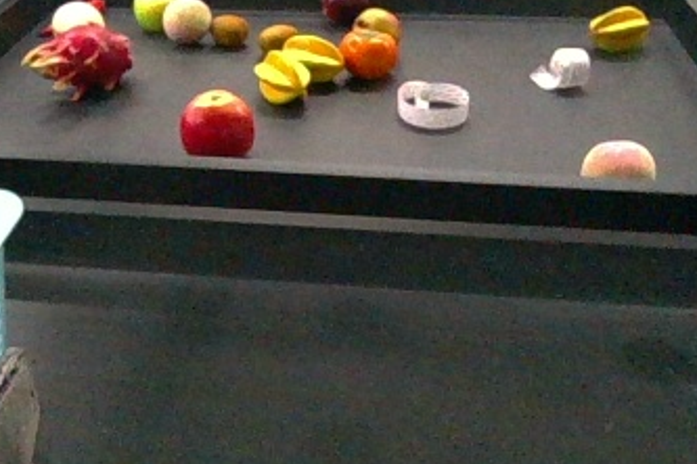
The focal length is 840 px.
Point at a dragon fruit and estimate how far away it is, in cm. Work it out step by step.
Pixel: (88, 57)
Edge pixels: (42, 75), (127, 46)
Apparent span = √((127 − 42)² + (75 − 46)²) = 90 px
True span ≈ 13.5 cm
Depth = focal length × true span / apparent span = 840 × 13.5 / 90 = 126.0 cm
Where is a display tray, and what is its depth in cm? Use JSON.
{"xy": [340, 444], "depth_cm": 66.4}
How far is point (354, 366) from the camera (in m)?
0.739
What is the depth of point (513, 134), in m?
1.134
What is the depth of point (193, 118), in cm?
104.2
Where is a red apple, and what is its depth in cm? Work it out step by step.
Pixel: (218, 120)
Edge pixels: (181, 123), (254, 123)
Apparent span = 254 − 181 = 73 px
True span ≈ 9.2 cm
Depth = focal length × true span / apparent span = 840 × 9.2 / 73 = 105.9 cm
